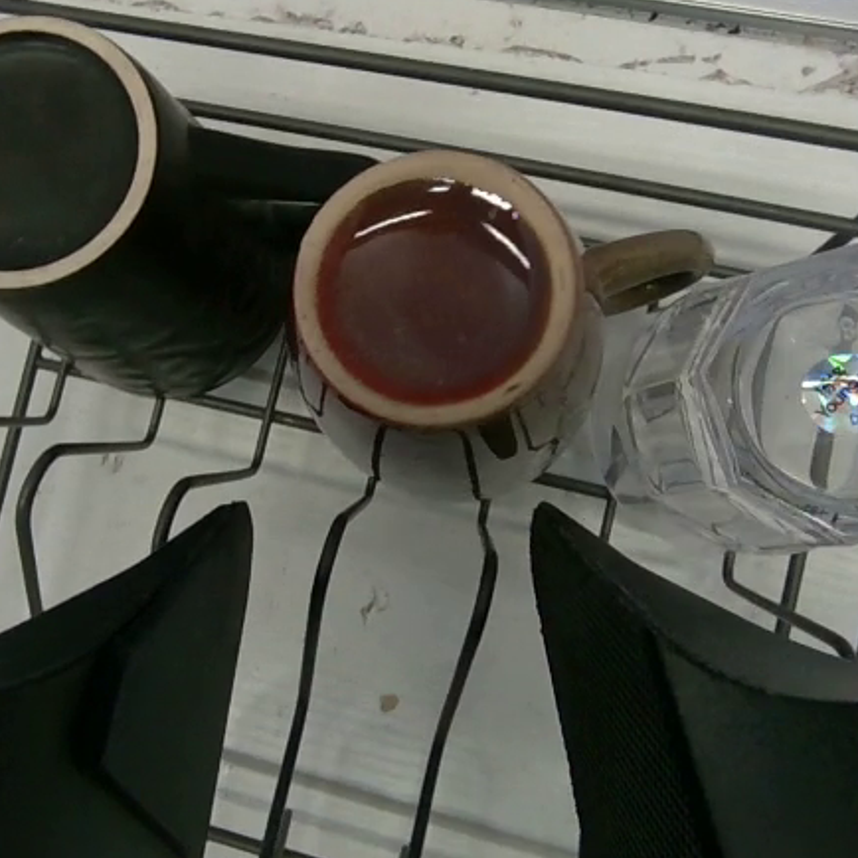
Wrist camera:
Input: In Hebrew reading order, which of the brown mug at 453,305 or the black mug at 129,234 would be read first?
Output: the brown mug
Input: In the camera image, which way should you move to go from the black mug at 129,234 toward the brown mug at 453,305, left or right?
Output: right
